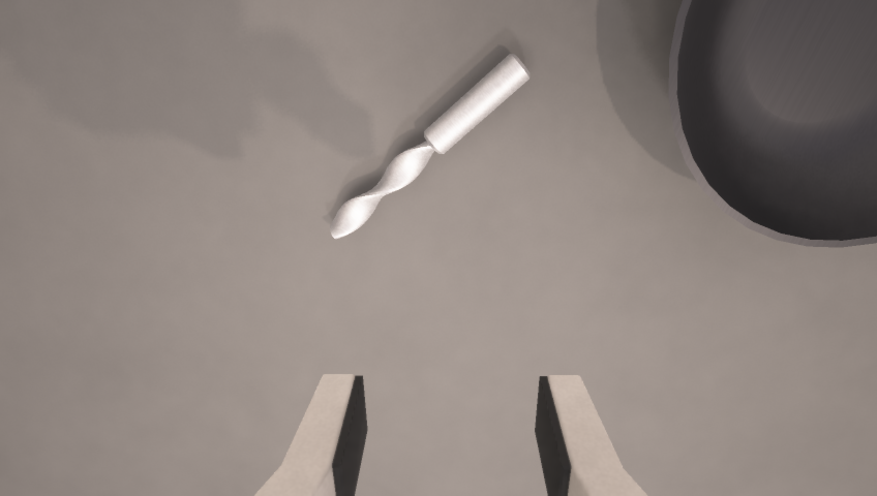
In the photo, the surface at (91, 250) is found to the left of the gripper.
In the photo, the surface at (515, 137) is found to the right of the gripper.
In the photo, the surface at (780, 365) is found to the right of the gripper.
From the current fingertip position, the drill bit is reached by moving 0.2 inches to the left, 1.7 inches up and 4.4 inches forward.
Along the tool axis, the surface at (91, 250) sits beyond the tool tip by 4.8 inches.
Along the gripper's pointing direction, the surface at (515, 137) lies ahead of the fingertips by 4.9 inches.
